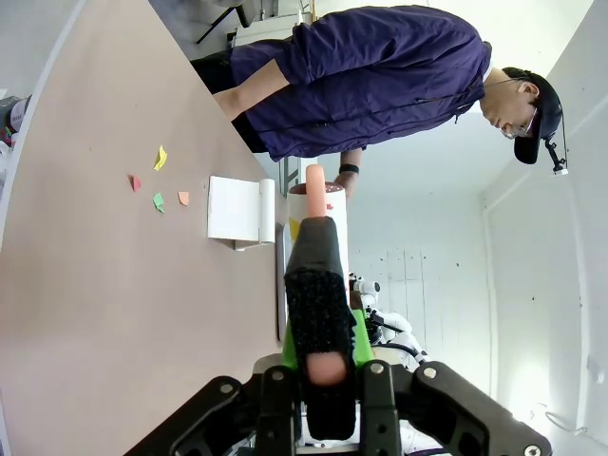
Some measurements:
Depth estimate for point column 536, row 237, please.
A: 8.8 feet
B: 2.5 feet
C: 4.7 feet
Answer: A: 8.8 feet
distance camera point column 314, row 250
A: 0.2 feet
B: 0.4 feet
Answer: B: 0.4 feet
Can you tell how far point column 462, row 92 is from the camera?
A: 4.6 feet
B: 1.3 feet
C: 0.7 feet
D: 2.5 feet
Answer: D: 2.5 feet
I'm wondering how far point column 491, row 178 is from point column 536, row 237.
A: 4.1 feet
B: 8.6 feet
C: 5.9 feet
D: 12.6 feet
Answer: A: 4.1 feet
